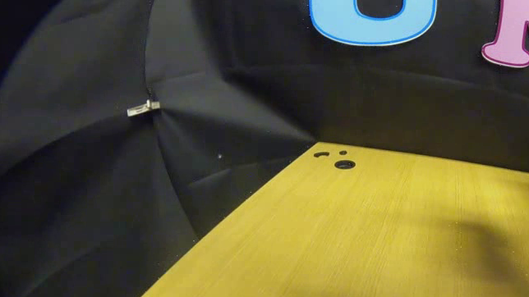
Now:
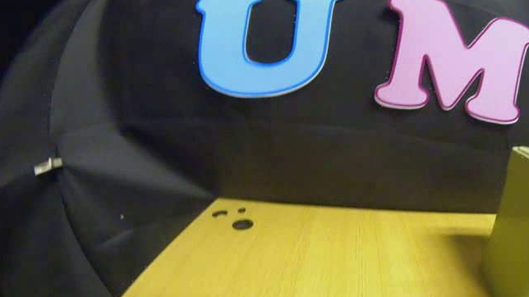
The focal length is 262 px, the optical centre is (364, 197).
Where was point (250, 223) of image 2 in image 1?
[351, 164]
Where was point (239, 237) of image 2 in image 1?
[338, 180]
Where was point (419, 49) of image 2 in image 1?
[521, 16]
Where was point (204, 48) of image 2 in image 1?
[315, 3]
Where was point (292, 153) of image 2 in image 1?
[401, 102]
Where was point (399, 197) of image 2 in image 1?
[498, 154]
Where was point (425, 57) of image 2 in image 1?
[527, 23]
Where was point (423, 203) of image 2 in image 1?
[520, 163]
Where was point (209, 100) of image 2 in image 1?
[319, 49]
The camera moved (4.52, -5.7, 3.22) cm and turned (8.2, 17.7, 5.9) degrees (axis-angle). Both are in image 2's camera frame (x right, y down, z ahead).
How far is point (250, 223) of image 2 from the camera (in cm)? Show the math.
In image 1: (351, 164)
Lens distortion: too large to triangulate
Depth by eye ≈ 60.2 cm
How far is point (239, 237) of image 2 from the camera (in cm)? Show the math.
In image 1: (338, 180)
Lens distortion: too large to triangulate
Depth by eye ≈ 54.2 cm
